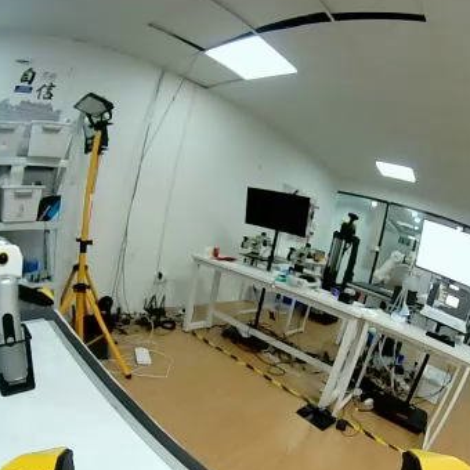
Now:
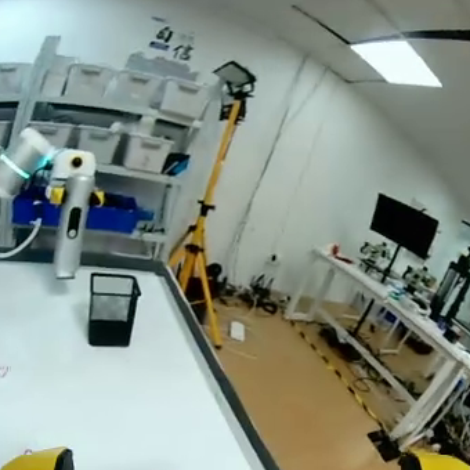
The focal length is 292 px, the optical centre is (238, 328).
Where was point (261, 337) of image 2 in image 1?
[167, 355]
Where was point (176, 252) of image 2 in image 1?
[66, 295]
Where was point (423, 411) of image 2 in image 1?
[343, 374]
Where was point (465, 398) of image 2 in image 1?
[382, 350]
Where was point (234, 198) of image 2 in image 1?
[109, 228]
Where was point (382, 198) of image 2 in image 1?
[251, 191]
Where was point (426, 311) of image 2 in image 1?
[316, 283]
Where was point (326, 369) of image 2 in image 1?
[238, 366]
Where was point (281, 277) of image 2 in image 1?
[171, 292]
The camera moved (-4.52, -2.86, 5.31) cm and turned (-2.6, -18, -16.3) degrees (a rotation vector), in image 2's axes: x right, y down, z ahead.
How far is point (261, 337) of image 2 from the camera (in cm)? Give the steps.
In image 1: (167, 355)
Lens distortion: small
Without the rotation = (167, 355) rotated by (2.6, 18, 16.3) degrees = (256, 334)
Shift in x = 256 - 261 = -5 px, too small to triangulate
Depth ~ 227.9 cm
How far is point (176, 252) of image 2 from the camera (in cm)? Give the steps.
In image 1: (66, 295)
Lens distortion: too large to triangulate
Depth ~ 215.2 cm
